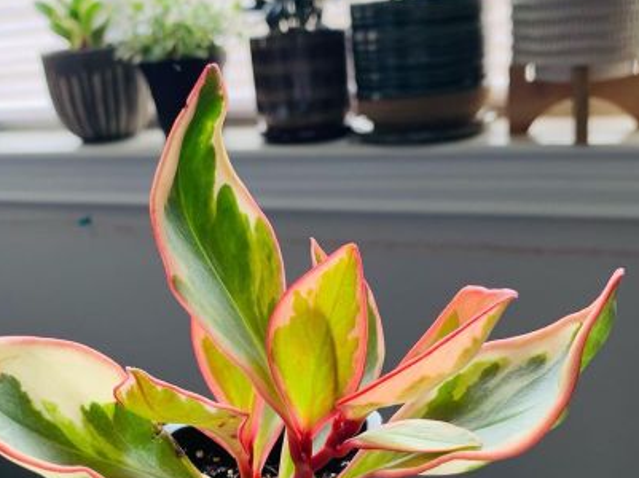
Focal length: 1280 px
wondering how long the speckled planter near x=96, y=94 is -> 0.15 m.
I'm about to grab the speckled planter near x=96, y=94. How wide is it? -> 0.11 m.
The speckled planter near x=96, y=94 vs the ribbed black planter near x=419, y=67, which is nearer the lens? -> The ribbed black planter.
